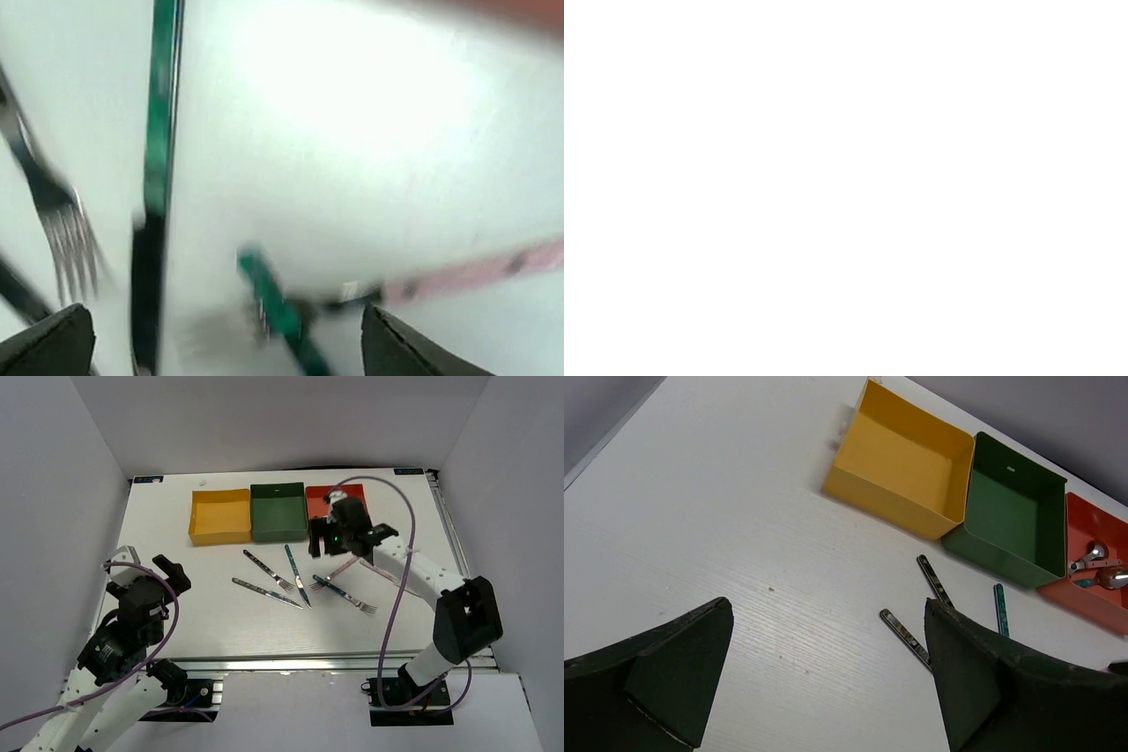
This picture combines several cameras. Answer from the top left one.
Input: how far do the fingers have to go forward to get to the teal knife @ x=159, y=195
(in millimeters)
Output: About 109mm
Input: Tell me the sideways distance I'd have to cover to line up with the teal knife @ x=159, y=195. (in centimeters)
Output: Left 3.8cm
